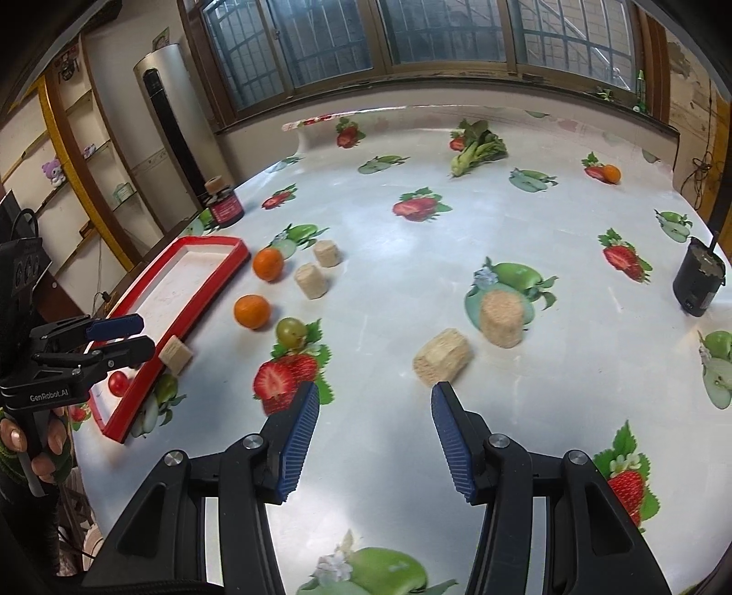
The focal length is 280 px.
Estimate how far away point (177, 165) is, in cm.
141.4
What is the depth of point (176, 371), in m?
0.24
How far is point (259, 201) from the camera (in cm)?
48.3
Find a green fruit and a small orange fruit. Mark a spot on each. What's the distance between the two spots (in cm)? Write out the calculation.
Green fruit: at (291, 331), depth ~ 22.0 cm
Small orange fruit: at (252, 311), depth ~ 24.1 cm
Offset across the image ~ 4.7 cm
Depth offset = 24.1 - 22.0 = 2.1 cm
Straight-line distance = sqrt(offset across the image**2 + depth offset**2) = sqrt(4.7**2 + 2.1**2) = 5.1 cm
